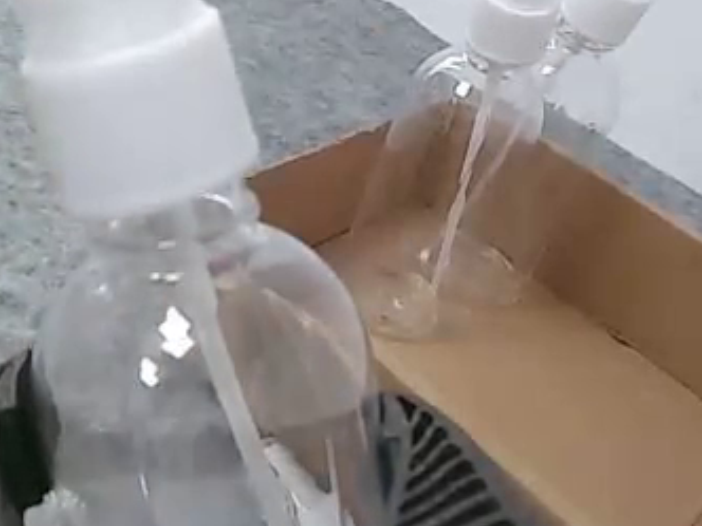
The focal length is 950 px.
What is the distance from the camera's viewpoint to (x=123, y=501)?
0.11 meters

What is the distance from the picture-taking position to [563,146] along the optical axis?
327mm

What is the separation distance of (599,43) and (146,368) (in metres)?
0.24

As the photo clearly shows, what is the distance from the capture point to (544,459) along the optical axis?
1.031ft

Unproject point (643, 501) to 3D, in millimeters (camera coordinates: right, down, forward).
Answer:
(90, 74, 314)

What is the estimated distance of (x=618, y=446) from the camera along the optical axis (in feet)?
1.08

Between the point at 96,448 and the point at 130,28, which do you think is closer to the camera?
the point at 130,28

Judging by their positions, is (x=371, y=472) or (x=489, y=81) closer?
(x=371, y=472)

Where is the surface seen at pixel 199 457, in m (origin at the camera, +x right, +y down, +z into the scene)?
(-0.017, 0.022, 0.108)

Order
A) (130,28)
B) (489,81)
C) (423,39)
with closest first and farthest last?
1. (130,28)
2. (489,81)
3. (423,39)

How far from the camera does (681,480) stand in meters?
0.33

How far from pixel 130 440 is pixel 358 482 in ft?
0.09

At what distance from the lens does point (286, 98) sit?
0.45 m

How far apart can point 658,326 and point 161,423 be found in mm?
285

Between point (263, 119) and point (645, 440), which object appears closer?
point (645, 440)

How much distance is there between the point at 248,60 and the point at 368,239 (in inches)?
6.42

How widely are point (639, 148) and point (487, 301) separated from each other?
195 millimetres

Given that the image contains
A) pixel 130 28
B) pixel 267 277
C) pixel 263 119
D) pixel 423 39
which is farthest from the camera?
pixel 423 39

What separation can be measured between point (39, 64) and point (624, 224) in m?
0.29

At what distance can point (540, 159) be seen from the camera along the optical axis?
12.67 inches

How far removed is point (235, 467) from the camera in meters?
0.11

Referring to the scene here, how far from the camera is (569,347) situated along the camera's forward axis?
361mm

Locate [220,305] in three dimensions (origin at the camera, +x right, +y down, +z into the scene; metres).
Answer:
(-0.014, 0.005, 0.105)
